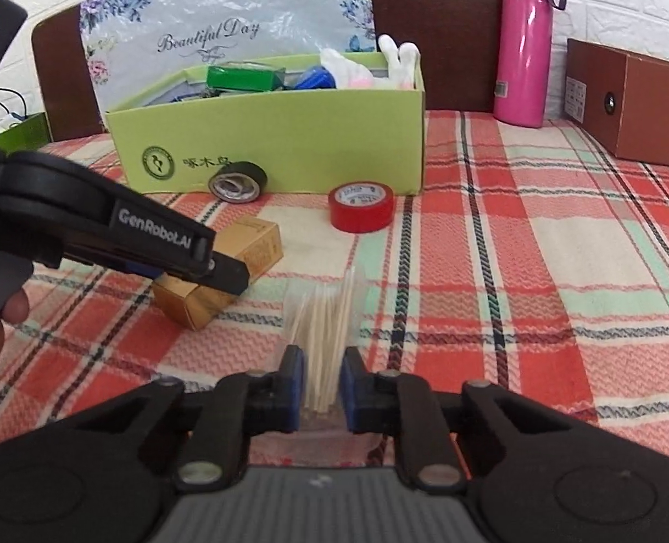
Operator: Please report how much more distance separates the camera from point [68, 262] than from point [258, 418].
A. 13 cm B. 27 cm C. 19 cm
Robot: C
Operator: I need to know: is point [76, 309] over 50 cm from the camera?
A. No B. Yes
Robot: A
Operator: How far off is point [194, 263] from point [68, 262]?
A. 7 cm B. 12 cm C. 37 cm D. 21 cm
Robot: D
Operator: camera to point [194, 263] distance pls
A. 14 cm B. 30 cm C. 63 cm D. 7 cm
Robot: A
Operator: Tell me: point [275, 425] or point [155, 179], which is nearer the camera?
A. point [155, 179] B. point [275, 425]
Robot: B
